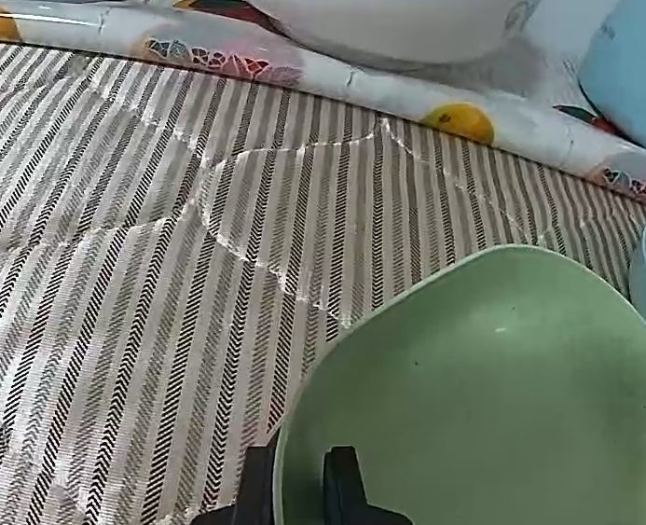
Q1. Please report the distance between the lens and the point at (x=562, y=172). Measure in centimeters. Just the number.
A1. 30.6

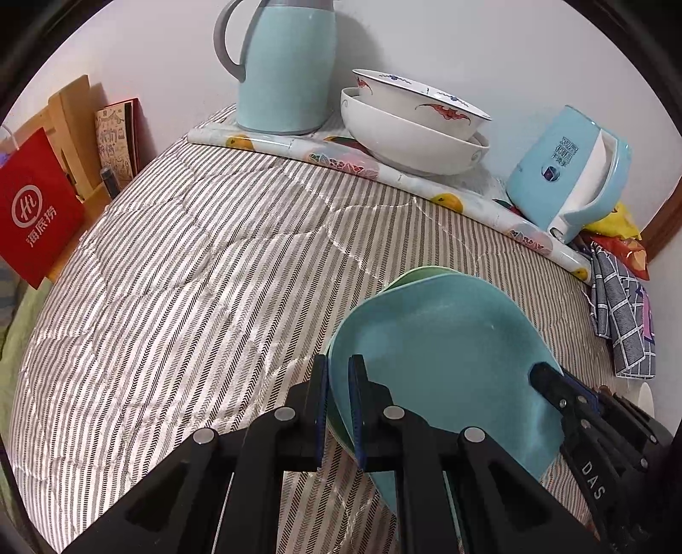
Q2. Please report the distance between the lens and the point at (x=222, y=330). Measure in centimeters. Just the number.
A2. 16.5

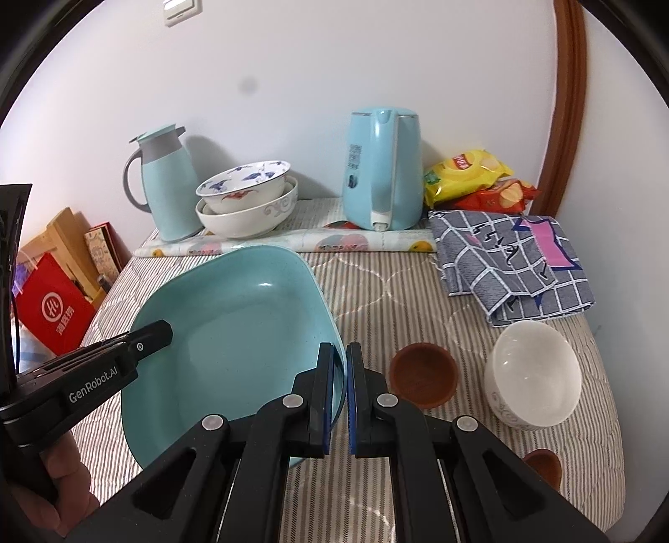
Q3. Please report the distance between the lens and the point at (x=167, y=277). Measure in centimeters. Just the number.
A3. 39.6

